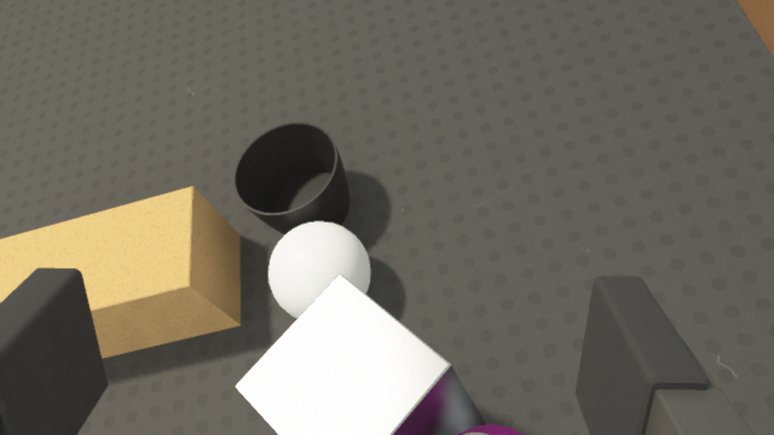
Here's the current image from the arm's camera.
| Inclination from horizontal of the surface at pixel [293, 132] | 86 deg |
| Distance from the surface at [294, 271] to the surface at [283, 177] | 13.2 cm |
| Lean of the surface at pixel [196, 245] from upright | 1 deg |
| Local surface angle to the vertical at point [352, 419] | 90 deg |
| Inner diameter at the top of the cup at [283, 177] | 7.8 cm |
